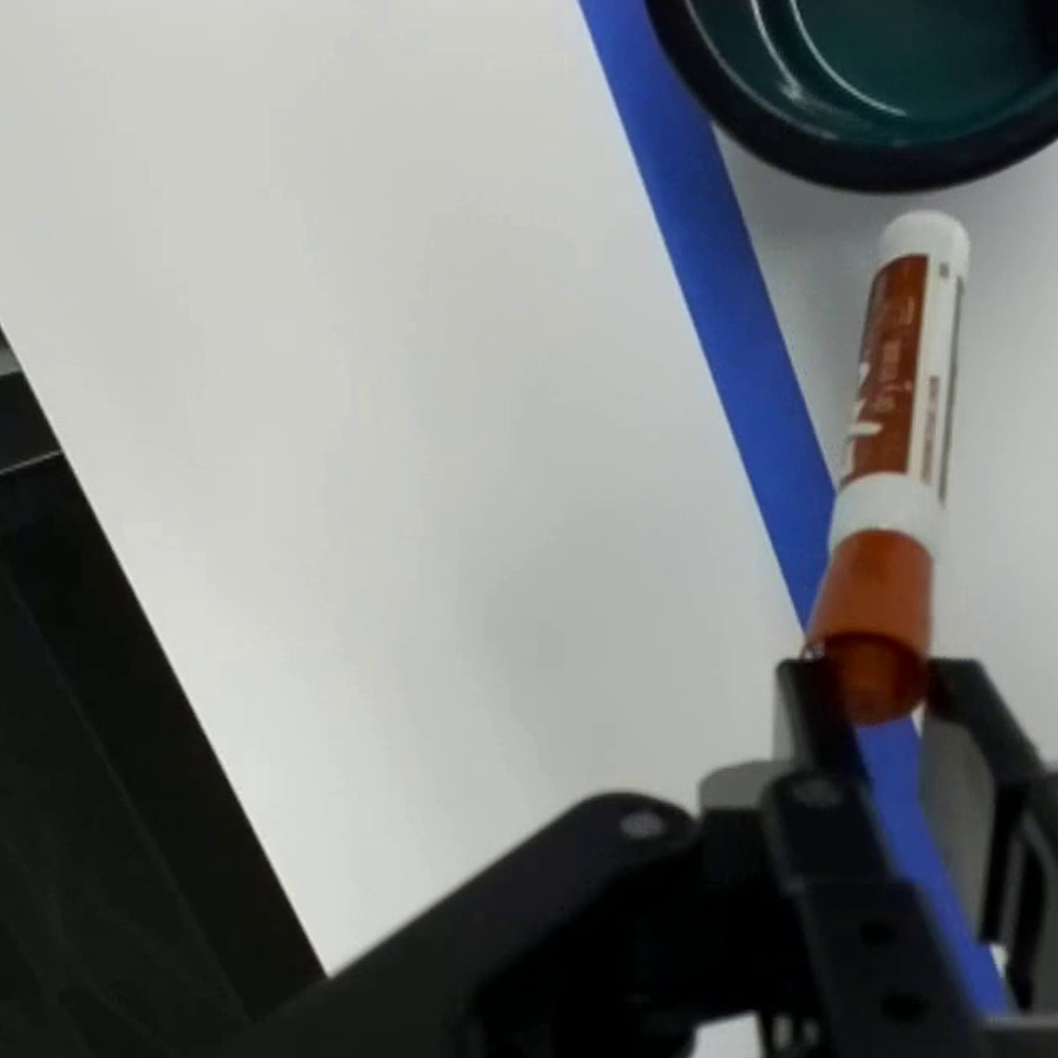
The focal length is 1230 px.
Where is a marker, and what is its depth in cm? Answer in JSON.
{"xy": [871, 616], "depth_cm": 17.1}
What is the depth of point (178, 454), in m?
0.422
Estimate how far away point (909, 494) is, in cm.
19.3
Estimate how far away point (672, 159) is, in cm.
33.9
